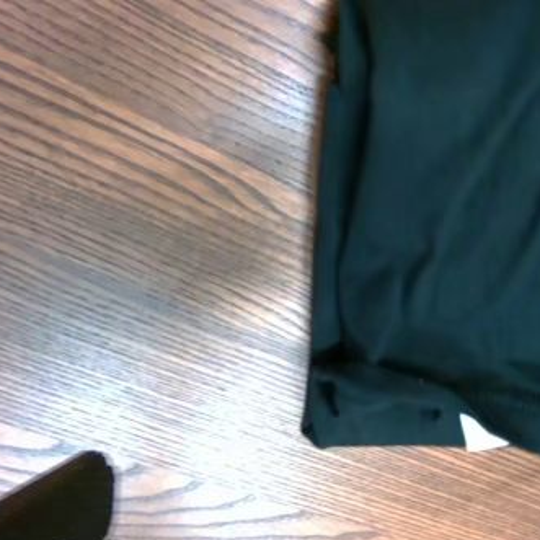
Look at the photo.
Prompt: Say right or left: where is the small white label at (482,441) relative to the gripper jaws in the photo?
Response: right

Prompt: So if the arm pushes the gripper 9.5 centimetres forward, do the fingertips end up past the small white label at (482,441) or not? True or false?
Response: false

